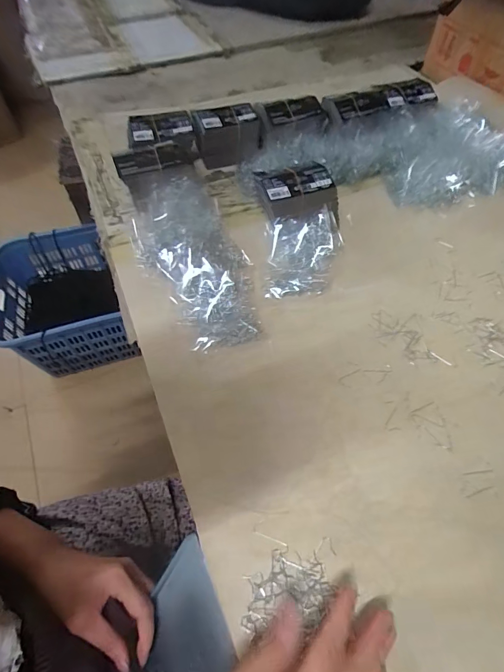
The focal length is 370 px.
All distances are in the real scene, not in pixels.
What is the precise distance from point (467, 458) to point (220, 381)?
0.265m

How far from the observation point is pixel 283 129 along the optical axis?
24.22 inches

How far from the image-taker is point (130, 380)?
119.3 cm

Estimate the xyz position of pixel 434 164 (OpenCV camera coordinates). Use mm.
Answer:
(283, -266, 577)

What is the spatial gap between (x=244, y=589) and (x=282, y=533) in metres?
0.054

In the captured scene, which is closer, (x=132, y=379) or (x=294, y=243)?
(x=294, y=243)

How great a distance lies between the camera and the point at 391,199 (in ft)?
1.953

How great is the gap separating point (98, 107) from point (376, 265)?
70.1 centimetres

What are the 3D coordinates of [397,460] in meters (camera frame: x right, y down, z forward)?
(0.146, 0.124, 0.372)

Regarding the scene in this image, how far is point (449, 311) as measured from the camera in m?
0.474

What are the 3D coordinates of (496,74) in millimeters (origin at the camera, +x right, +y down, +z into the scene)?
(465, -497, 705)

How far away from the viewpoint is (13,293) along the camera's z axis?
3.752ft

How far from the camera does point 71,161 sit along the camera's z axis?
43.77 inches

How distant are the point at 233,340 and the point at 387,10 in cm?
128.6

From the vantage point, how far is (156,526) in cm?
50.9

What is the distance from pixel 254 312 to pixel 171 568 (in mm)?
286

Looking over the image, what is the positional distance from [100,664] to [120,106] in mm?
916

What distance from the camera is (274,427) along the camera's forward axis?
0.387m

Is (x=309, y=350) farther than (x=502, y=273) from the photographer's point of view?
No

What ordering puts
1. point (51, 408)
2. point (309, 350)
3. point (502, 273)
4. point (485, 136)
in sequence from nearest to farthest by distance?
point (309, 350) → point (502, 273) → point (485, 136) → point (51, 408)

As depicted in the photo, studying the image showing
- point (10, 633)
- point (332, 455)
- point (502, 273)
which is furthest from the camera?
point (502, 273)

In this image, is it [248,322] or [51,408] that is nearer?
[248,322]

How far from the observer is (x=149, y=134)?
58.4cm
